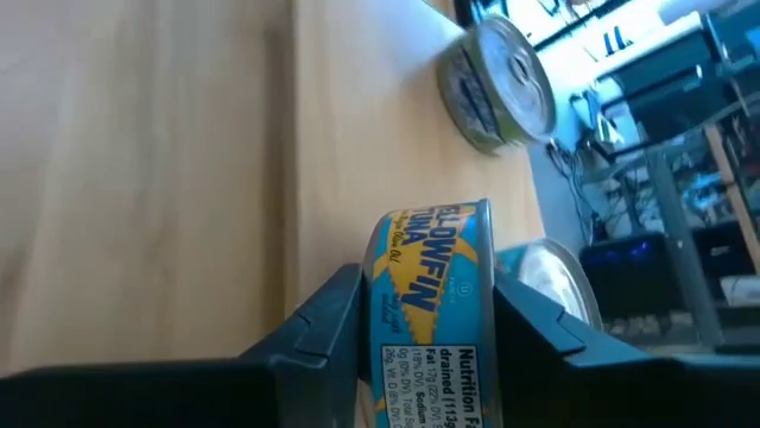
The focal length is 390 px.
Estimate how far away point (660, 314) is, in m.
2.174
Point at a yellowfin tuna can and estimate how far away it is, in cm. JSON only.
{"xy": [428, 299], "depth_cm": 8.6}
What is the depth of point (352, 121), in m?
0.176
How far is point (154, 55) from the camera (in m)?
0.168
